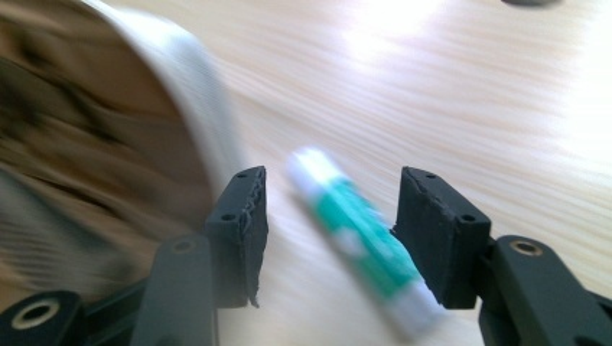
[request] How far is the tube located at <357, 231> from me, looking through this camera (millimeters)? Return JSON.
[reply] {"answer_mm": 139}
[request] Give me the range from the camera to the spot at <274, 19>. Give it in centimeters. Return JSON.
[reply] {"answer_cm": 31.0}
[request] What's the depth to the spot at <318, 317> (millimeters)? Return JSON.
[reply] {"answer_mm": 144}
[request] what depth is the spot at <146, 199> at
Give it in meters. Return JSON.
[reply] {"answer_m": 0.187}
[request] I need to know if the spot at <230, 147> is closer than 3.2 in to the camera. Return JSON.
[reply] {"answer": false}
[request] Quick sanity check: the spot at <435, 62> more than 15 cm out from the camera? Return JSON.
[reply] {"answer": true}
